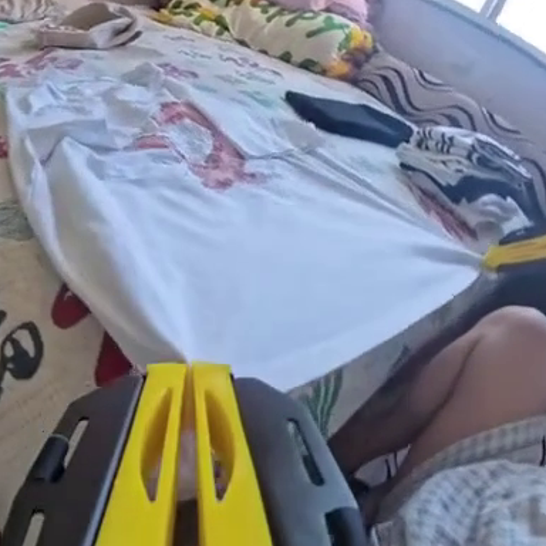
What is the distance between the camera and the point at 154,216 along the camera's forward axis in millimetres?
385

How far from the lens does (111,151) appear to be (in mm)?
473

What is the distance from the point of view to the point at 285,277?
0.394 m

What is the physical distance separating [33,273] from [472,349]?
2.118ft

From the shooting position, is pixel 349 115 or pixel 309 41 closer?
pixel 349 115

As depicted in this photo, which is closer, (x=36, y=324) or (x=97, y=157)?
(x=36, y=324)

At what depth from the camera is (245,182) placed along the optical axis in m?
0.530

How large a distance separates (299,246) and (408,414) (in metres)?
0.456

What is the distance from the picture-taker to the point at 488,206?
31.46 inches

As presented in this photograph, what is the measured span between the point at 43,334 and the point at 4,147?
1.113 feet

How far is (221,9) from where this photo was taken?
5.542ft

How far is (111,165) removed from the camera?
1.439ft

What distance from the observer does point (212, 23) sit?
162.2cm

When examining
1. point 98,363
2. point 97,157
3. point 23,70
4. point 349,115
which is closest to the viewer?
point 98,363

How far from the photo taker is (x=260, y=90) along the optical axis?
0.979m

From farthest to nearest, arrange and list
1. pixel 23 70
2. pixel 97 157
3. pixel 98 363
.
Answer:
pixel 23 70 > pixel 97 157 > pixel 98 363

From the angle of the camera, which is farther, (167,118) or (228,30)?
(228,30)

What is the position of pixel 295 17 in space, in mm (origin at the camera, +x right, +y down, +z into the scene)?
(144, -1119, 1609)

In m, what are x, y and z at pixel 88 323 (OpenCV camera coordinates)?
(-0.125, 0.032, 0.251)

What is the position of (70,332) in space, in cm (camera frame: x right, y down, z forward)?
(-13.6, 3.7, 24.3)

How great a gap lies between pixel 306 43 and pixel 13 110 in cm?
137.6

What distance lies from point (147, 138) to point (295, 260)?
289 mm

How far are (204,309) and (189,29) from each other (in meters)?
1.694
